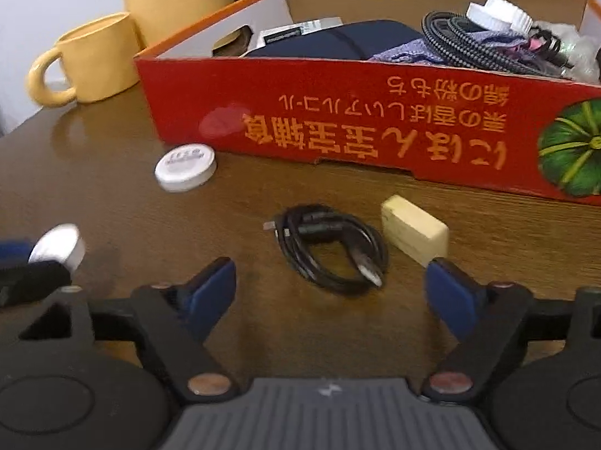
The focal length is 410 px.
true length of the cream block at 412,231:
3.7 centimetres
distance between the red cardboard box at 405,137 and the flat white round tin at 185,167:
13.5 centimetres
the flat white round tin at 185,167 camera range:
24.5 centimetres
